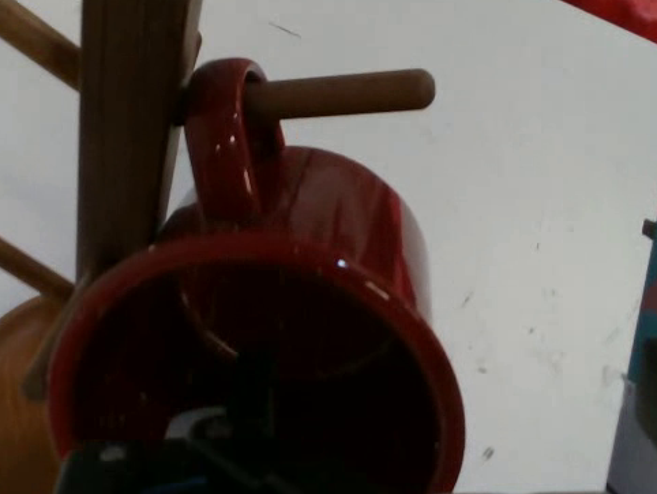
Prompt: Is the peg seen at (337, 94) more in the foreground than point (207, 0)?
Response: yes

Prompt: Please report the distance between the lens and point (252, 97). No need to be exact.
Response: About 19 cm from the camera.

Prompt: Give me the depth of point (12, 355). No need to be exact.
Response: Roughly 42 cm.

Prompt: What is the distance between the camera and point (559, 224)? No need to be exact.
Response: It's about 56 cm away.

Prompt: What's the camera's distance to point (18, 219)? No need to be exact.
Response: Maybe 48 cm.

